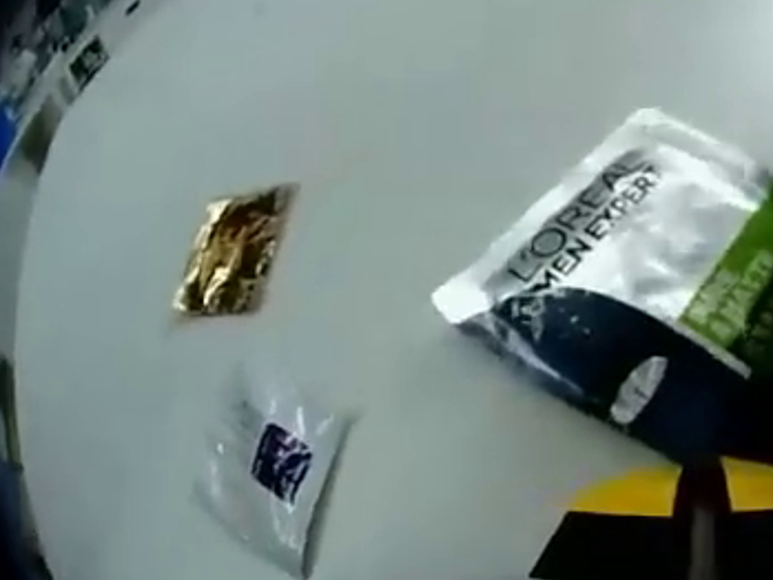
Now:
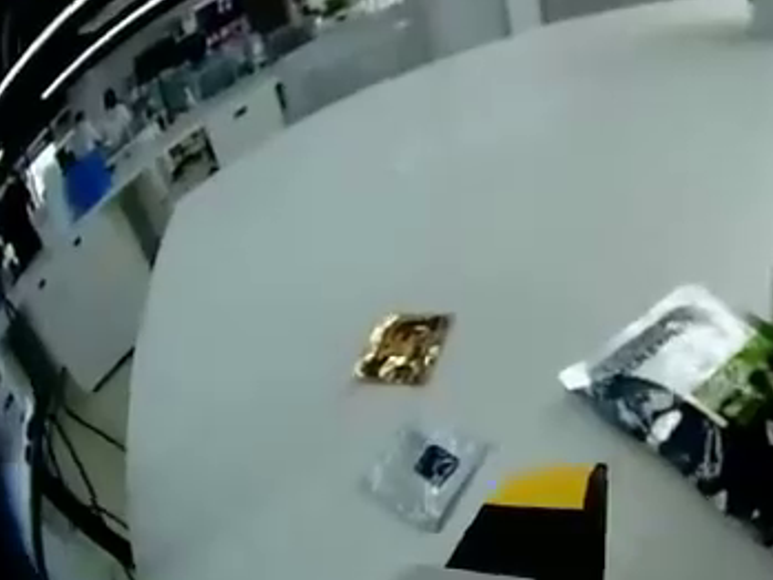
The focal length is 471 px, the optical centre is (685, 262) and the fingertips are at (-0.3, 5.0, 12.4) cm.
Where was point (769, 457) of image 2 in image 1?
out of view
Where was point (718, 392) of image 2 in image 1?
[725, 312]
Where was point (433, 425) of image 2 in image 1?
[269, 388]
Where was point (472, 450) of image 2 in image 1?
[328, 430]
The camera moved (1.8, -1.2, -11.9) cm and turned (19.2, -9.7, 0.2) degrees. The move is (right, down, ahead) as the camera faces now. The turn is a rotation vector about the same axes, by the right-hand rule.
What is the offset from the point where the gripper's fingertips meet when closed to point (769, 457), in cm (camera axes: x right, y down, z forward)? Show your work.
Match in image 1: out of view, so can't triangulate
Estimated depth ≈ 22.0 cm
Right of the camera ≈ 4.2 cm
Down from the camera ≈ 9.8 cm
From the fingertips = (right, down, depth) - fingertips = (4.2, 9.8, 22.0) - (-0.3, 5.0, 12.4) = (4.5, 4.8, 9.6) cm
Between the fingers? no
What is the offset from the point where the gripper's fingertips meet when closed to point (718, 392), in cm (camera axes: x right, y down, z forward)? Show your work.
Match in image 1: (725, 312)
Lens distortion: small
Corrected for the turn = (725, 312) rotated by (-19.2, 9.7, -0.2) degrees = (817, 489)
Parallax in x = 817 - 718 = 99 px
Pixels from centre = 817 - 685 = 132 px
Depth = (focal length * move right - pixels from centre * move ahead) / parallax = (471 * 1.8 - 132 * (-11.9)) / 99 = (847.8 - (-1570.8)) / 99 = 2418.6 / 99 = 24.4 cm
Right of the camera ≈ 1.8 cm
Down from the camera ≈ 6.9 cm
From the fingertips = (right, down, depth) - fingertips = (1.8, 6.9, 24.4) - (-0.3, 5.0, 12.4) = (2.1, 1.9, 12.0) cm
Between the fingers? no
